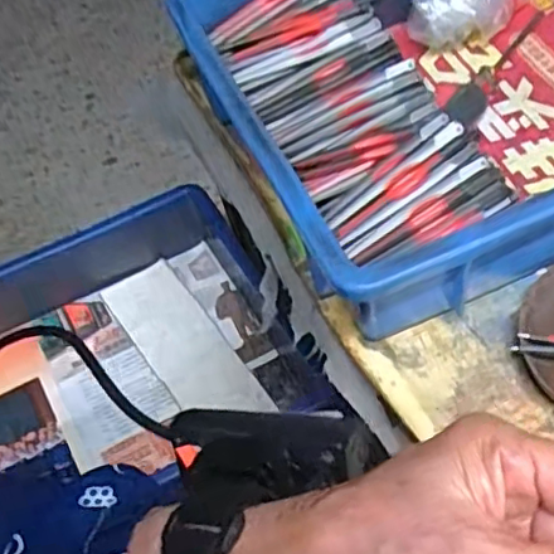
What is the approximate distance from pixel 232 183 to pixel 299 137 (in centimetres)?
10.2

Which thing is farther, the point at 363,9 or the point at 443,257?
the point at 363,9

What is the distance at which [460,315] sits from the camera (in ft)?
1.359

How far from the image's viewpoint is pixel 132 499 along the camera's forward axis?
0.257m

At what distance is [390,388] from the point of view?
39.1 centimetres

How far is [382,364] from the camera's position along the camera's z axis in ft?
1.308

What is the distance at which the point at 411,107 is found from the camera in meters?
0.442

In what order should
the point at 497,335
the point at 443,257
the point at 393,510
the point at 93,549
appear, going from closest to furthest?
1. the point at 393,510
2. the point at 93,549
3. the point at 443,257
4. the point at 497,335

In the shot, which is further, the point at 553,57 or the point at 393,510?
the point at 553,57

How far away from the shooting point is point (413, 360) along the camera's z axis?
0.402 metres

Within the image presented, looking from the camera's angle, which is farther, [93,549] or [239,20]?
[239,20]

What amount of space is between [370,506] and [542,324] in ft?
0.744

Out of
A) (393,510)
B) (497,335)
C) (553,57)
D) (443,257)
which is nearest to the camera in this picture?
(393,510)

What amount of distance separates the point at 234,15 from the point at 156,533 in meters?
0.384

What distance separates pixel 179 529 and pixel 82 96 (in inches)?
50.35

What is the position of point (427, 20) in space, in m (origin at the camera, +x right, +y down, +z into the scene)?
(0.110, -0.180, 0.533)

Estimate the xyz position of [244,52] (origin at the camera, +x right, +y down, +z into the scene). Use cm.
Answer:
(-1.7, -14.2, 50.2)

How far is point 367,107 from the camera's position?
0.453 m

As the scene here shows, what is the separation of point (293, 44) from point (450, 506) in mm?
361

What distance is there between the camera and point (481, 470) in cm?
21.1

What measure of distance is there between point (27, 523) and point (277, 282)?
0.267 metres

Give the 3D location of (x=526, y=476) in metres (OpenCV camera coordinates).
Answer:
(0.076, 0.061, 0.209)

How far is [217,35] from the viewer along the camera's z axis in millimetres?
523
